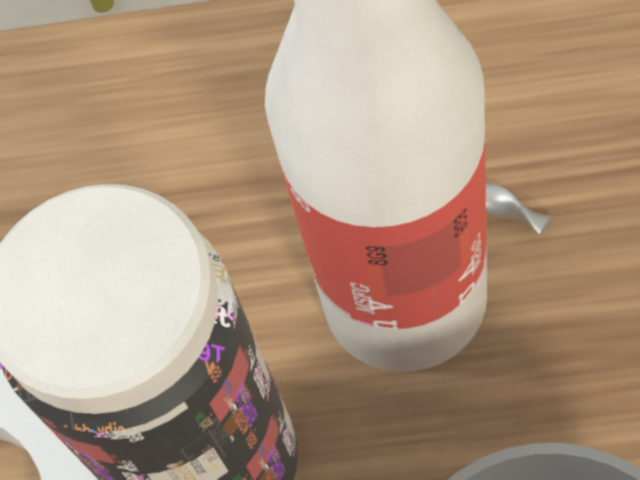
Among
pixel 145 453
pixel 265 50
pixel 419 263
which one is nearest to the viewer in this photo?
pixel 145 453

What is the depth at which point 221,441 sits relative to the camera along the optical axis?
0.368 metres

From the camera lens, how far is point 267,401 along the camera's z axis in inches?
15.54

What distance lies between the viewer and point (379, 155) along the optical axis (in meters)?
0.340

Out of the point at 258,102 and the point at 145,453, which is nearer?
the point at 145,453

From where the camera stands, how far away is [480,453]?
45.4cm

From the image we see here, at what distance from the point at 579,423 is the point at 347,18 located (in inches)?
8.09

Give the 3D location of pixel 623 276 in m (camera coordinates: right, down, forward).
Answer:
(0.109, 0.013, 0.477)

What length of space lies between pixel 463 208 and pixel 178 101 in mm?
187

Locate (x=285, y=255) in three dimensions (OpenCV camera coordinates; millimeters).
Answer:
(-13, 6, 496)

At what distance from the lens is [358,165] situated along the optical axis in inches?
13.49

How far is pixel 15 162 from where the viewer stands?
20.83 inches

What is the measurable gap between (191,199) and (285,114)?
0.170m

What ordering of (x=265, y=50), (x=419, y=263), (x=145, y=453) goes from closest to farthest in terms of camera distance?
(x=145, y=453)
(x=419, y=263)
(x=265, y=50)

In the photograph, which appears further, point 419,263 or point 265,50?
point 265,50

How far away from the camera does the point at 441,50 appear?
1.089 ft

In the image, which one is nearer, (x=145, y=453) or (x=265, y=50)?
(x=145, y=453)

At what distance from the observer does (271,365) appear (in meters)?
0.478

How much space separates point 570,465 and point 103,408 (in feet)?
0.425

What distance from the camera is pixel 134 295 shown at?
1.067ft

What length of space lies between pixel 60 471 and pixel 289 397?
0.084 metres

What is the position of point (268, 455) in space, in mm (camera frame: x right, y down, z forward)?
(-16, 67, 410)

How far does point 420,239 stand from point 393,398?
104 mm
